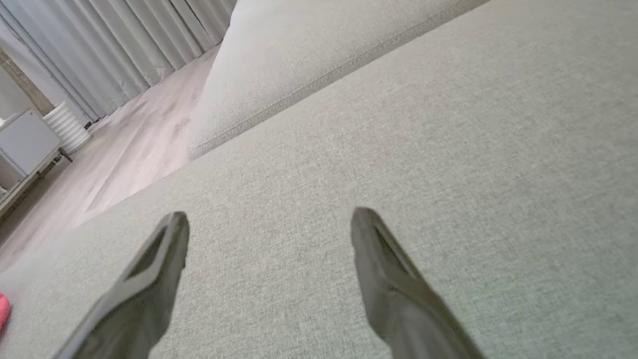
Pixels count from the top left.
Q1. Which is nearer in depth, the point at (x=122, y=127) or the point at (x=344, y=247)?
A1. point at (x=344, y=247)

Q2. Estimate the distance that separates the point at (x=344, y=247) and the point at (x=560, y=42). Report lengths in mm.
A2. 207

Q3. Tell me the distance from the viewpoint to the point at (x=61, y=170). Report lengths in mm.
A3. 2846

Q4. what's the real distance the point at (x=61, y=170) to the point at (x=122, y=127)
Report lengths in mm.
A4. 574

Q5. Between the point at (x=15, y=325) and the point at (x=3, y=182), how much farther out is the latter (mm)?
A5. 2066

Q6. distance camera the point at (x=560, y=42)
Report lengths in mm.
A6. 293

